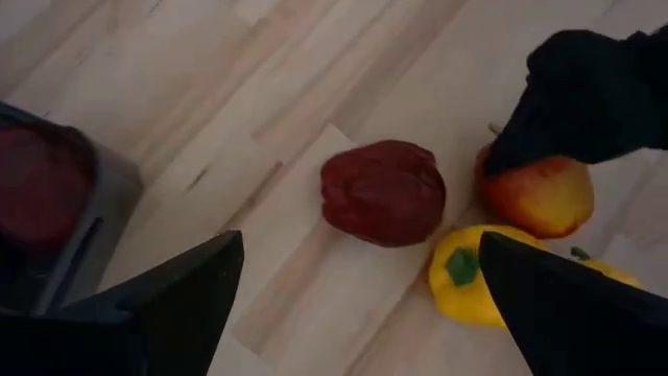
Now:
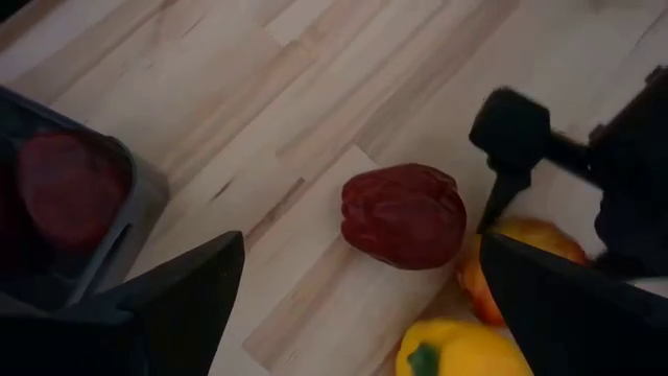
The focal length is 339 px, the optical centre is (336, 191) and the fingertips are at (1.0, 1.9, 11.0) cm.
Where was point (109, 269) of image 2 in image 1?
[80, 266]
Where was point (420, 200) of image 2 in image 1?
[400, 177]
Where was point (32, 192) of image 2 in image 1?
out of view
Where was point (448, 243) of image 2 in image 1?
[428, 218]
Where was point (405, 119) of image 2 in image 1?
[381, 96]
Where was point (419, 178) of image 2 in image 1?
[397, 154]
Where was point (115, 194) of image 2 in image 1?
[80, 187]
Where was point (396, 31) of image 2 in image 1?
[366, 6]
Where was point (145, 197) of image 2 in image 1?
[114, 188]
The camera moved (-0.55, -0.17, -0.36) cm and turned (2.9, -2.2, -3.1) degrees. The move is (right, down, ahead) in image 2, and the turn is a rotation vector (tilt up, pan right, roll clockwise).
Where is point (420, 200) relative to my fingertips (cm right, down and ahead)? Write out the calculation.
Same point in image 1: (400, 177)
Lens distortion: small
Without the rotation = (400, 177) rotated by (-2.9, 2.2, 3.1) degrees = (414, 198)
Shift in x = 414 − 420 = -6 px, too small to triangulate
Depth ≈ 21.2 cm
Right of the camera = (x − centre x) × depth ÷ focal length = (420 − 336) × 21.2 ÷ 339 = 5.3 cm
Down from the camera = (y − centre y) × depth ÷ focal length = (200 − 191) × 21.2 ÷ 339 = 0.6 cm
Offset = (right, down, depth) − fingertips = (5.3, 0.6, 21.2) − (1.0, 1.9, 11.0) = (4.3, -1.3, 10.2) cm
Is that point where the fingertips would close? no
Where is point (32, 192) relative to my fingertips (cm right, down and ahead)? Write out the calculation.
Same point in image 1: out of view, so can't triangulate
Depth ≈ 18.9 cm
Right of the camera ≈ -17.2 cm
Down from the camera ≈ 0.1 cm
Offset = (right, down, depth) − fingertips = (-17.2, 0.1, 18.9) − (1.0, 1.9, 11.0) = (-18.2, -1.8, 7.9) cm
Is that point where the fingertips would close? no
